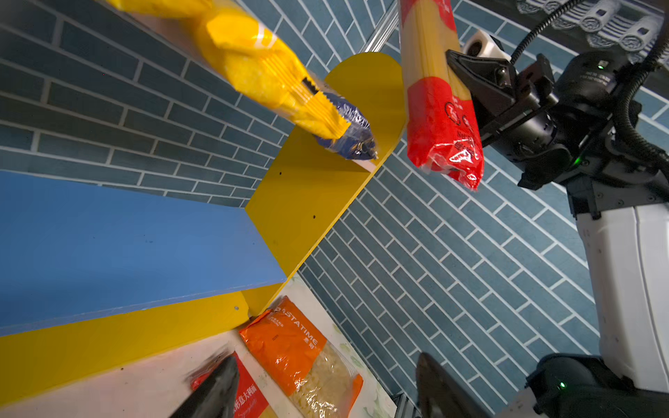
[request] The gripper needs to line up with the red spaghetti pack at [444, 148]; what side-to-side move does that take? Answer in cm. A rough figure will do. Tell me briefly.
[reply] 10cm to the right or so.
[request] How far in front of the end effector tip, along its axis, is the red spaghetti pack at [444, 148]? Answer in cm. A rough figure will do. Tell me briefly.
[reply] About 14cm, forward only.
